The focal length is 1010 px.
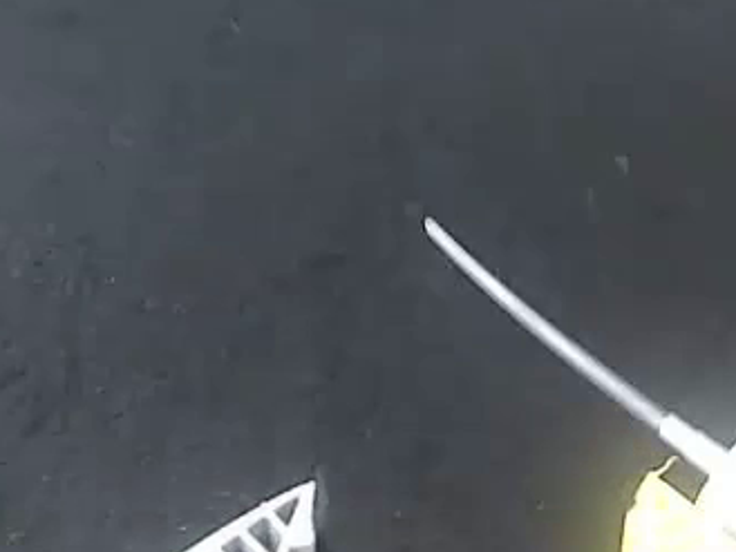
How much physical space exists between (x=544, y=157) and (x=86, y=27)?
0.645 ft

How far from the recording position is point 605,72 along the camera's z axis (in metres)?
0.350

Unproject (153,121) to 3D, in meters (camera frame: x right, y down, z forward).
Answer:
(-0.076, -0.055, 0.370)

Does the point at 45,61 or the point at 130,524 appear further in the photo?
the point at 45,61

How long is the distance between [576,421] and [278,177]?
0.445 ft

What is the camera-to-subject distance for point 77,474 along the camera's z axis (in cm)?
27.9

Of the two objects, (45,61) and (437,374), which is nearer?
(437,374)

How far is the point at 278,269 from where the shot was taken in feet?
1.032

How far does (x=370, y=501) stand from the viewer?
258 millimetres

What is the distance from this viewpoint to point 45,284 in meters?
0.326

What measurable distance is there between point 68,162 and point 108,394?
0.105m

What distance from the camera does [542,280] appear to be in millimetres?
294

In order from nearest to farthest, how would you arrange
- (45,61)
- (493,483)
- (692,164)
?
1. (493,483)
2. (692,164)
3. (45,61)

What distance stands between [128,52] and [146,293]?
12.4 cm

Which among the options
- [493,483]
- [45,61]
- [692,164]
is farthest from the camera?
[45,61]

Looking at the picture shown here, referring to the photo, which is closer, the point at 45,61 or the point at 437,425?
the point at 437,425

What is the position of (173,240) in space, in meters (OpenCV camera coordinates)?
(-0.062, -0.011, 0.330)

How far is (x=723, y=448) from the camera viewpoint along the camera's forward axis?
0.821 feet

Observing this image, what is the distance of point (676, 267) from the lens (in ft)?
0.951

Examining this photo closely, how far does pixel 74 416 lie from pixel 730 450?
178mm

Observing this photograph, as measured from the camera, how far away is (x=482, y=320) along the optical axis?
288mm

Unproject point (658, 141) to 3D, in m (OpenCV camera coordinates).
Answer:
(0.093, -0.043, 0.324)

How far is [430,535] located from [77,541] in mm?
92
